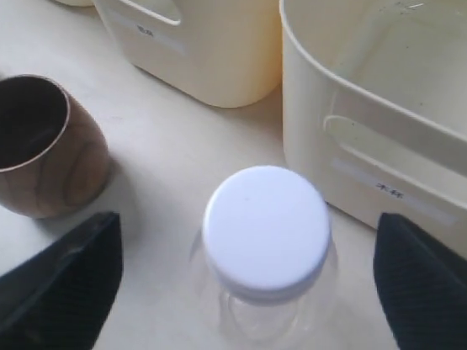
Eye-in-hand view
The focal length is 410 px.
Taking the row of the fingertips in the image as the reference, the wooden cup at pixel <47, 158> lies above it.
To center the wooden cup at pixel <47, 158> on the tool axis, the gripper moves 0.111 m left and 0.022 m down.
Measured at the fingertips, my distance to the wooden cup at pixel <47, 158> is 0.157 m.
